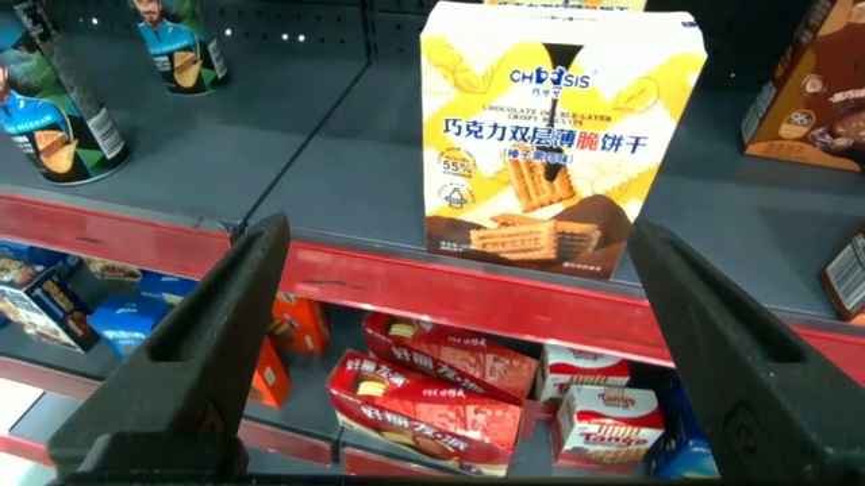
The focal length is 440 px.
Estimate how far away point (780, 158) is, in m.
0.34
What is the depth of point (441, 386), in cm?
52.5
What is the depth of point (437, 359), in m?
0.55
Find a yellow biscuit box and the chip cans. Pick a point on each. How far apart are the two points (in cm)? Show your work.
Yellow biscuit box: at (554, 137), depth ≈ 20.0 cm
Chip cans: at (61, 108), depth ≈ 31.1 cm
Offset across the image ≈ 32.1 cm
Depth offset = 31.1 - 20.0 = 11.1 cm
Total distance = √(offset across the image² + depth offset²) = √(32.1² + 11.1²) = 34.0 cm
